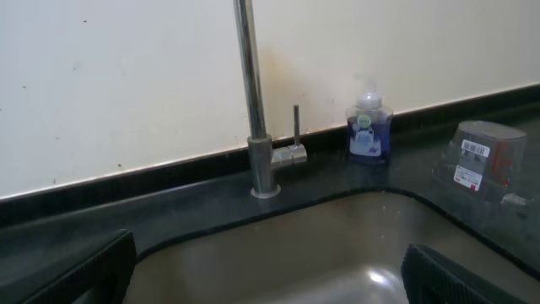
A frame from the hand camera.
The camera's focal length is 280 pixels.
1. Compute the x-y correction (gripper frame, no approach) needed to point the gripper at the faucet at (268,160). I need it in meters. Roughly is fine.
0.01 to the left, then 0.13 down
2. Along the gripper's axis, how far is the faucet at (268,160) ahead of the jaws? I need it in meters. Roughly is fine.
0.29
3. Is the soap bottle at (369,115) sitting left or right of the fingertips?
right
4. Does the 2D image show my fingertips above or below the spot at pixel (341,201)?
below
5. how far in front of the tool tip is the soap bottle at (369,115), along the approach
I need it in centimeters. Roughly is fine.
39
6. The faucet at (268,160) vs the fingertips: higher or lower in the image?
higher
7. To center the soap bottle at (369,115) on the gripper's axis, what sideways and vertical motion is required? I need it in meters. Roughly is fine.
0.17 to the right, then 0.09 down
